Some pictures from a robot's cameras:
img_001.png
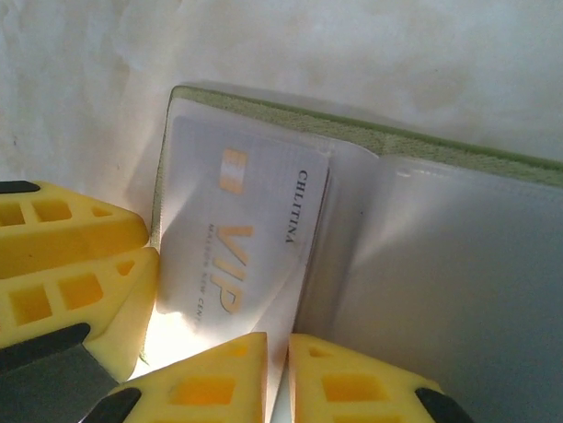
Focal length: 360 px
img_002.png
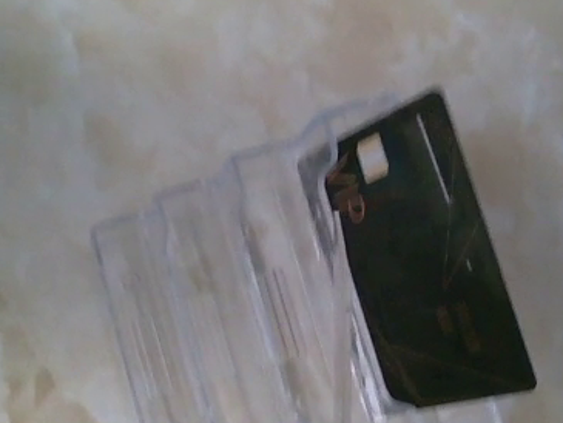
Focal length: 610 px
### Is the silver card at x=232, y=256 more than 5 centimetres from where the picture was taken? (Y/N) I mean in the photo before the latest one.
Y

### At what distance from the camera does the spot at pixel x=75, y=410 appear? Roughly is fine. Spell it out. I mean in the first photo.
ten centimetres

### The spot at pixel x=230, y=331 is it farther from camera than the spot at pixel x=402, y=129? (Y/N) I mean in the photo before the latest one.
Y

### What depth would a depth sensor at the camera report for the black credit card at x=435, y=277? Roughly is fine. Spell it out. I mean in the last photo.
seventeen centimetres

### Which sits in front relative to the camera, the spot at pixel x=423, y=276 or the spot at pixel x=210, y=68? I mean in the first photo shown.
the spot at pixel x=423, y=276

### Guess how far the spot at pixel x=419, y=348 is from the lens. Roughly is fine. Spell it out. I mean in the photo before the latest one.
eight centimetres

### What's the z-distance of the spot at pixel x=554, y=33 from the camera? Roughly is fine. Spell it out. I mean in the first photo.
seven centimetres

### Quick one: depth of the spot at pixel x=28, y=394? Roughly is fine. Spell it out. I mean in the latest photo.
twenty-three centimetres

